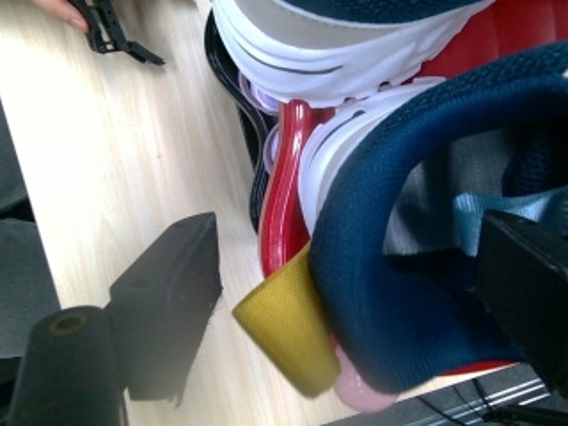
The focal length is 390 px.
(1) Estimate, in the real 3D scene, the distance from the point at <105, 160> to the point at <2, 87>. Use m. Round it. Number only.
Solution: 0.13
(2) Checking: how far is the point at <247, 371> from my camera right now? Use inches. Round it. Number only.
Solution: 20
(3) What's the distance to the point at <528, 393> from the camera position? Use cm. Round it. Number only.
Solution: 123
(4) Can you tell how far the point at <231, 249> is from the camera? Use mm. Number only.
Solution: 488
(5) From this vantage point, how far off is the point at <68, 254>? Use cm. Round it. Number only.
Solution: 47
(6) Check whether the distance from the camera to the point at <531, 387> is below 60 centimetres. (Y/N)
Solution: N
